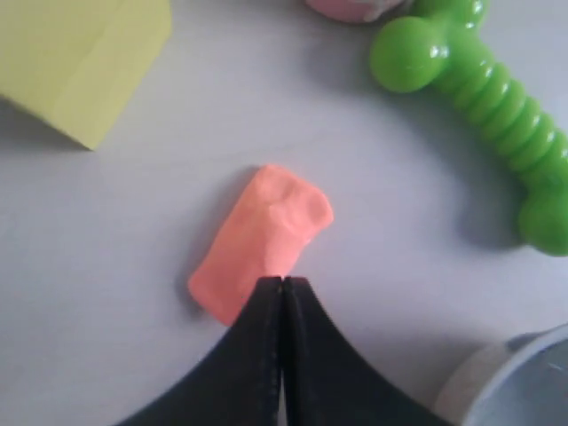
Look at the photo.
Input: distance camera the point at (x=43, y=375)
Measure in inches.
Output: 6.7 in from the camera.
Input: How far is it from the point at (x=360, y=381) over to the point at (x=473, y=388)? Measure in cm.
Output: Estimated: 11.2 cm.
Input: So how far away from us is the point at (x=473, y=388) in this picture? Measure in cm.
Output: I'd estimate 15.9 cm.
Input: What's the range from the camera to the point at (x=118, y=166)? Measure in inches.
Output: 7.0 in from the camera.
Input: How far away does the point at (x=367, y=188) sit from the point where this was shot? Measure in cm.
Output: I'd say 19.8 cm.
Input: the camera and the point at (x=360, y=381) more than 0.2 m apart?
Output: no
